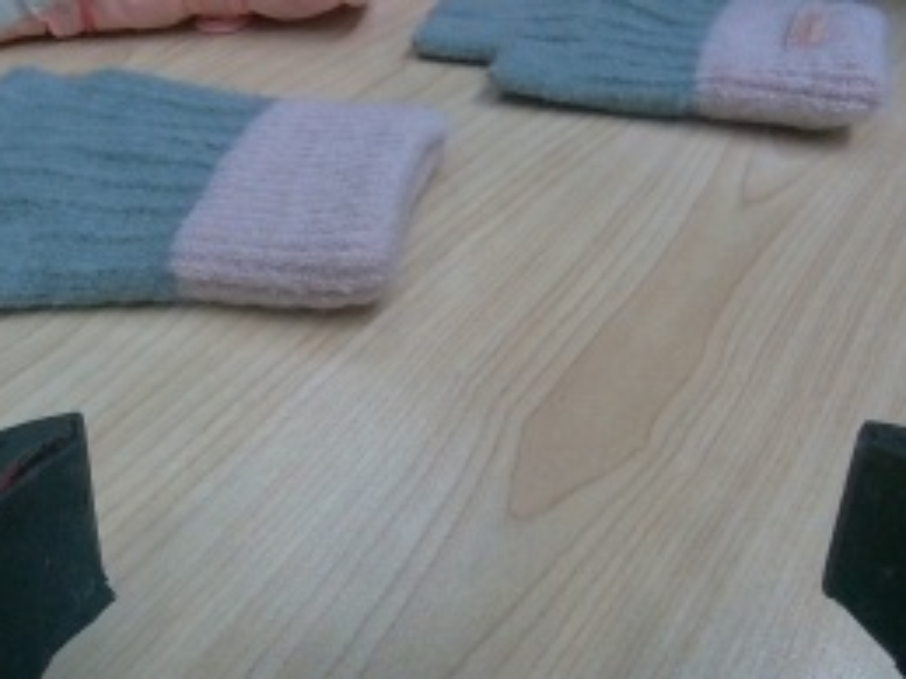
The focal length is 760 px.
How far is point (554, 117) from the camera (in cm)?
24.4
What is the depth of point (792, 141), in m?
0.234
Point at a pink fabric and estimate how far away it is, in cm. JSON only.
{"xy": [792, 71], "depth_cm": 22.5}
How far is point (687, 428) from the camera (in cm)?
15.6
